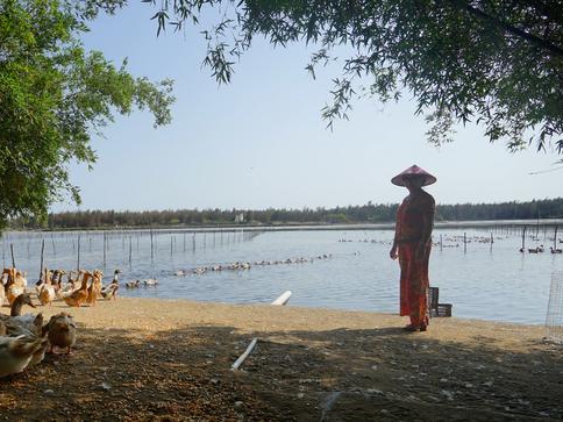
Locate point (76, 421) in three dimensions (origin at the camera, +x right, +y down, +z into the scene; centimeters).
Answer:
(-152, 156, 384)

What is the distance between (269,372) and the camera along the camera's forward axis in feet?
17.5

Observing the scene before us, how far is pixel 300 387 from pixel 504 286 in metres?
24.1

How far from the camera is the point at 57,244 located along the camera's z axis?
64.7m

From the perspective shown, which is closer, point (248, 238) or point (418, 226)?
point (418, 226)

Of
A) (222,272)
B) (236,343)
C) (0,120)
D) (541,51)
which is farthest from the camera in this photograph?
(222,272)

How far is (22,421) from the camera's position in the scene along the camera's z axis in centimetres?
375

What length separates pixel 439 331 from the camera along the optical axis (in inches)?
345

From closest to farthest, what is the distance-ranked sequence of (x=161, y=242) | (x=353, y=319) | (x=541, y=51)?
1. (x=541, y=51)
2. (x=353, y=319)
3. (x=161, y=242)

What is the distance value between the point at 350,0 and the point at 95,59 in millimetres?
9052

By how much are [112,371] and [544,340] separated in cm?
674

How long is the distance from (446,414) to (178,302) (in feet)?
34.7

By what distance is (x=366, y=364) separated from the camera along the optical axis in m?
6.02

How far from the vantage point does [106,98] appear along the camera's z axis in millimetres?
12690

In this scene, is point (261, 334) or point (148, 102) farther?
point (148, 102)

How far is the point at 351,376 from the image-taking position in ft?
17.7

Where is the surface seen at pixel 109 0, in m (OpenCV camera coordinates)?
(-3.76, -4.61, 11.41)

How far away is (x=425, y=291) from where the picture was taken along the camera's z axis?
28.1 feet

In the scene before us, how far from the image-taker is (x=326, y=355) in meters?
6.29

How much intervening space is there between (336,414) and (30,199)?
9.39 m

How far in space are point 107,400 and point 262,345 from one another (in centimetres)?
247

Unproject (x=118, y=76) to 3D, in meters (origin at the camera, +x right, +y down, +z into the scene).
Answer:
(-3.94, -3.25, 12.55)

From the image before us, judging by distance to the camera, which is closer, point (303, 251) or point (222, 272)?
point (222, 272)
